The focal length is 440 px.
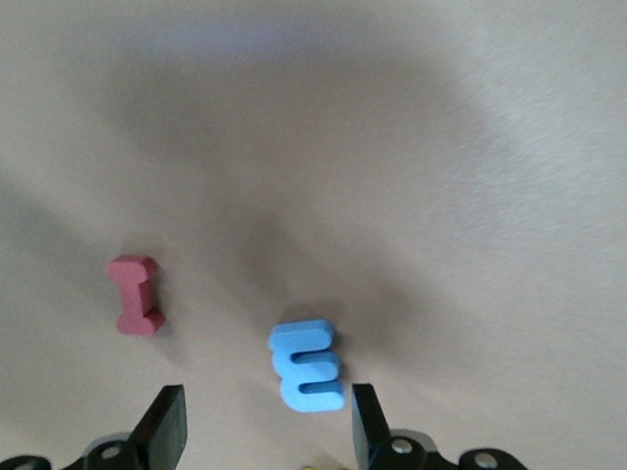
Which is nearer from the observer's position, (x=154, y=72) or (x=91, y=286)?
(x=154, y=72)

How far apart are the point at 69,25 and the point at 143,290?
97mm

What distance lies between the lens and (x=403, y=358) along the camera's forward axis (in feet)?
0.563

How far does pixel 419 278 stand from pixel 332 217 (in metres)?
0.039

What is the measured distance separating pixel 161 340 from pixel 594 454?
0.179 m

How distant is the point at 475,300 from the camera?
0.528 feet

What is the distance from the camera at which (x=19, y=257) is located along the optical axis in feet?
0.584

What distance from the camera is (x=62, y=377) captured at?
195 millimetres

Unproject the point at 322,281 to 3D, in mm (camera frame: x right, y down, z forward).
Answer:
(3, 17, 165)

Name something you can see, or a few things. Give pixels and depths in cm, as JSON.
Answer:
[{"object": "table", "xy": [477, 138], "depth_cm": 14.4}]

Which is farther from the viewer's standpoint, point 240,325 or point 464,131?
point 240,325

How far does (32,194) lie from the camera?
0.169m

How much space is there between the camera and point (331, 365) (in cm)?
16.5

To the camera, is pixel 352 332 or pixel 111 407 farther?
pixel 111 407

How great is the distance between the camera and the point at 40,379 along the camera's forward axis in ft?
0.647

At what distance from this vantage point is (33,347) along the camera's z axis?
19.2 cm

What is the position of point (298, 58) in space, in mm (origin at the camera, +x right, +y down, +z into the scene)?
(-5, -57, 143)

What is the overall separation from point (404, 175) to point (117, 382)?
15.2 cm
